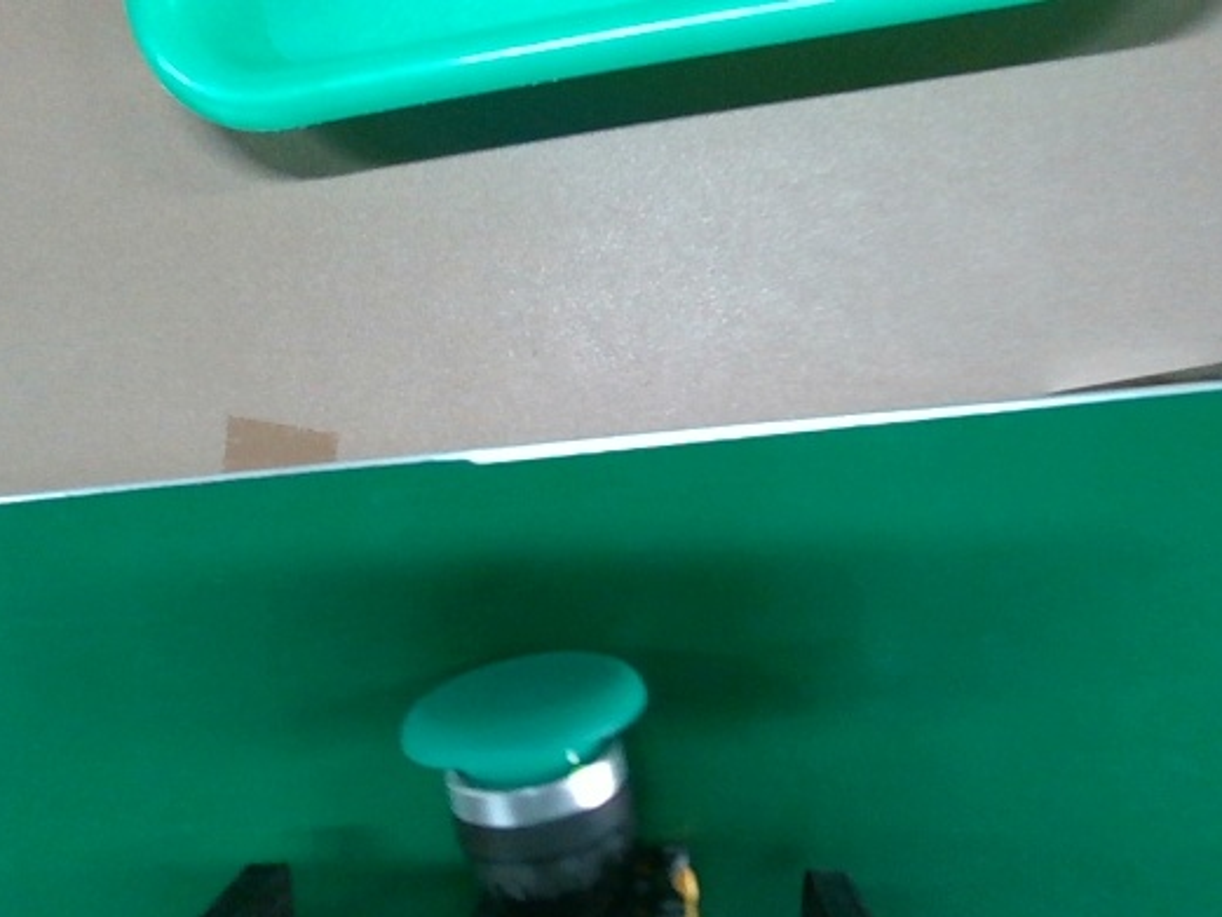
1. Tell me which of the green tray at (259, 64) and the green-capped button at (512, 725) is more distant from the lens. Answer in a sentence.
Comparing the green-capped button at (512, 725) and the green tray at (259, 64), the more distant object is the green tray.
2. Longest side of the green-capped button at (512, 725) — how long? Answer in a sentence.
Taking its longest dimension, the green-capped button at (512, 725) measures about 4.0 cm.
